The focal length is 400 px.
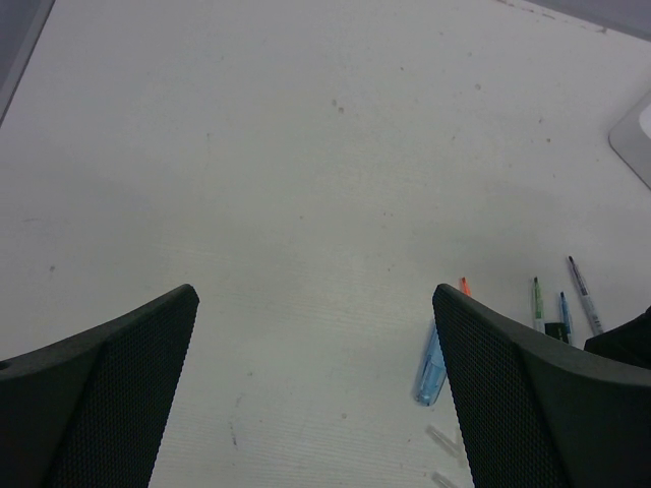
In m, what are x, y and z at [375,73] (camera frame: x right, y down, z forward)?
(0.051, -0.200, 0.456)

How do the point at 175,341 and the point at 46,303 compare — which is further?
the point at 46,303

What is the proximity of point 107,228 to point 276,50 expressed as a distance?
259mm

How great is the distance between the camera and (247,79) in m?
0.422

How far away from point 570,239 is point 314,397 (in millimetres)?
338

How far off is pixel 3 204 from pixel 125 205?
0.327ft

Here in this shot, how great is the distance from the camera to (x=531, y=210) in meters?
0.453

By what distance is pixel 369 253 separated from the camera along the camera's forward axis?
40.1 centimetres

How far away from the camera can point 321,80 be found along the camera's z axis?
0.440m

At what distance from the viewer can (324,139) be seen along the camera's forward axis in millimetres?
422

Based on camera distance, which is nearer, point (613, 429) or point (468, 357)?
point (613, 429)

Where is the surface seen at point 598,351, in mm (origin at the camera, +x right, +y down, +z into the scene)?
(231, 90, 340)

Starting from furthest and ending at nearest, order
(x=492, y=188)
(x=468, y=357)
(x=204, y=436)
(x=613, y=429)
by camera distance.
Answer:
(x=492, y=188) → (x=204, y=436) → (x=468, y=357) → (x=613, y=429)

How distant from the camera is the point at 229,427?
33.7cm

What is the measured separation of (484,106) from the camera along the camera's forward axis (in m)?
0.476

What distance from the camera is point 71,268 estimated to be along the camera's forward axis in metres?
0.343

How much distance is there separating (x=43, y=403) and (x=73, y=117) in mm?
394

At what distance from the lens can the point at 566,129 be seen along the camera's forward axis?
0.493 m

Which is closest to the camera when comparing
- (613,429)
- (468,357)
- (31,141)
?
(613,429)

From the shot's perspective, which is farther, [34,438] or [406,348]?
[406,348]

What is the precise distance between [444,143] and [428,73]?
9.3 cm

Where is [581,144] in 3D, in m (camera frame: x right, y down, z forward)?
(0.313, -0.128, 0.492)

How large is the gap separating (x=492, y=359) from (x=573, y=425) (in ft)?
0.106
